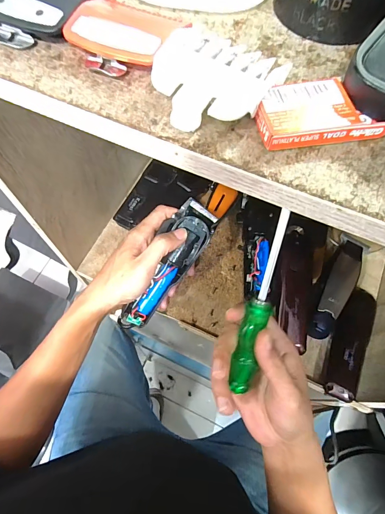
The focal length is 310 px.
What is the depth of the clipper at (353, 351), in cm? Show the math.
Opposite edges: (363, 289), (336, 397)
Actual size ≈ 13.6 cm
Apparent size = √((363 − 336)² + (397 − 289)²) = 111 px
Depth = focal length × actual size / apparent size = 310 × 13.6 / 111 = 38.0 cm
